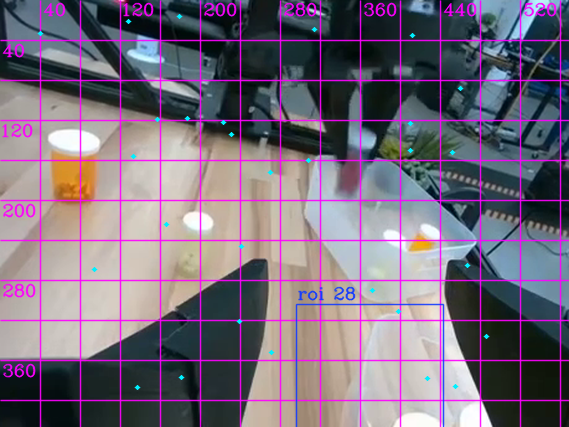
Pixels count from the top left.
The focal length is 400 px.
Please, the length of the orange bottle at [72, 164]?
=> 2.9in
